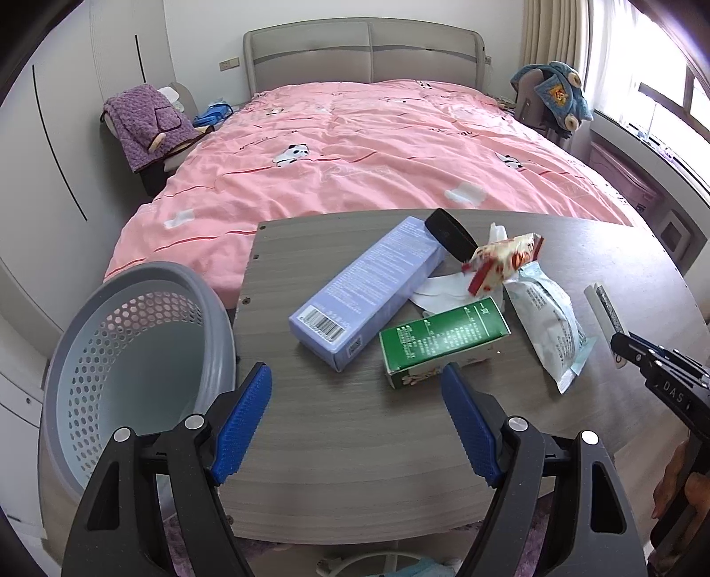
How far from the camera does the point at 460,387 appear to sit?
0.094m

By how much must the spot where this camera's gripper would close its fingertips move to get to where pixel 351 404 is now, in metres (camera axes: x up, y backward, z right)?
(-0.034, -0.047, -0.003)

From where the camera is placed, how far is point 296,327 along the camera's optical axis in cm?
18.2

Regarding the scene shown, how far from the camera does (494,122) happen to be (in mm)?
895

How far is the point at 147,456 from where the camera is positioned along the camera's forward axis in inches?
2.17

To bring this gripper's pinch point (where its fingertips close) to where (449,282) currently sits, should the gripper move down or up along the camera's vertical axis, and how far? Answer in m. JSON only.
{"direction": "up", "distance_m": 0.053}

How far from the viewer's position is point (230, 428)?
73 millimetres

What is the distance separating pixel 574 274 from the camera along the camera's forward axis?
24.3cm

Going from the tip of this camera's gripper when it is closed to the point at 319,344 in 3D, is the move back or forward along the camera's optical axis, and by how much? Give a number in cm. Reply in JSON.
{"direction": "forward", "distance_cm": 4.1}

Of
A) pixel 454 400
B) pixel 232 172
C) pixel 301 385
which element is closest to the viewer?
pixel 454 400

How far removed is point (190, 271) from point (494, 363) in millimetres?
275

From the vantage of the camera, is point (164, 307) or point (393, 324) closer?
point (393, 324)

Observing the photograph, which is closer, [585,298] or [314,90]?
[585,298]

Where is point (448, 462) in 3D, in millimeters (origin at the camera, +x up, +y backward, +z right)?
(-104, -150, 60)

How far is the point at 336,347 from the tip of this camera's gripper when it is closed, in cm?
4.0

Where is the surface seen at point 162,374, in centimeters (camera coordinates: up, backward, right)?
(-10.7, -32.4, -29.0)

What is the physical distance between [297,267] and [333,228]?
0.065 meters

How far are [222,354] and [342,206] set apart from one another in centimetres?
34.9

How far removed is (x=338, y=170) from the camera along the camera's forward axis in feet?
1.695

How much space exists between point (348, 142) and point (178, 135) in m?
1.067

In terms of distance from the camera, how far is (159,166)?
969 mm

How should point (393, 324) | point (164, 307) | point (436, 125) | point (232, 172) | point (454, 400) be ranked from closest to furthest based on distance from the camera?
point (454, 400) < point (393, 324) < point (164, 307) < point (232, 172) < point (436, 125)

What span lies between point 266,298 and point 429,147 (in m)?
0.575

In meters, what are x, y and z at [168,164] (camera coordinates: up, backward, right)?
(0.696, -0.994, -0.939)

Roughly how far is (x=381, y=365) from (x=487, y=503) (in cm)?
12.8

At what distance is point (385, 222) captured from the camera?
291 mm

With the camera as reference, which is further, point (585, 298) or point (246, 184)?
point (246, 184)
